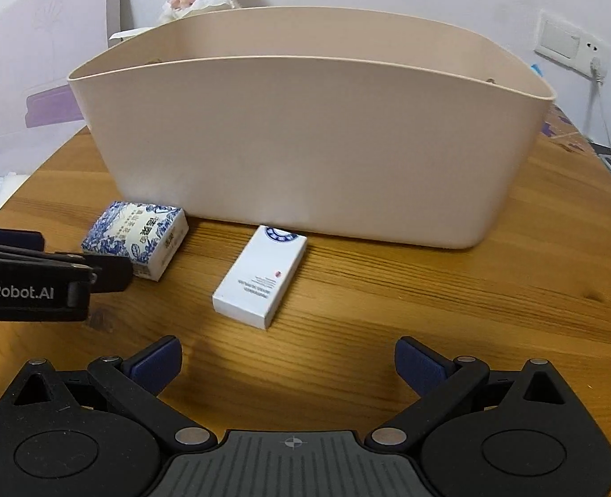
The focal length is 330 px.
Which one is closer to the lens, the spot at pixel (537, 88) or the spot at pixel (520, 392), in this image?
The spot at pixel (520, 392).
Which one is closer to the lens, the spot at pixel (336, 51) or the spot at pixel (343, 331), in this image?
The spot at pixel (343, 331).
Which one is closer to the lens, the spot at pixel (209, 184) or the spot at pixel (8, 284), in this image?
The spot at pixel (8, 284).
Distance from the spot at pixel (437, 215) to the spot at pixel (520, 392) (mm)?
122 millimeters.
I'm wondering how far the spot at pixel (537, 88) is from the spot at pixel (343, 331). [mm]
180 millimeters.
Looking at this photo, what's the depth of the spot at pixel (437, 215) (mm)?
173 millimeters.
